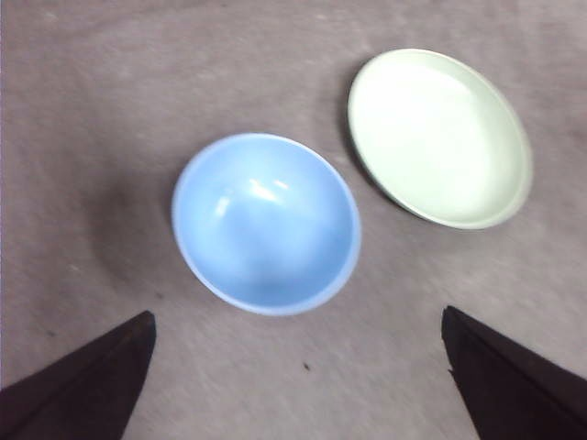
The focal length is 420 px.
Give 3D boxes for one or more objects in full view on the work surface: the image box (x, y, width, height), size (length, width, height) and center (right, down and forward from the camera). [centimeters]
blue bowl: [172, 134, 188, 181]; [13.8, 13.4, 5.3]; [-2.1, 0.7, 32.8] cm
light green bowl: [348, 49, 184, 180]; [20.4, 18.1, 2.4]; [15.0, -8.6, 43.0] cm

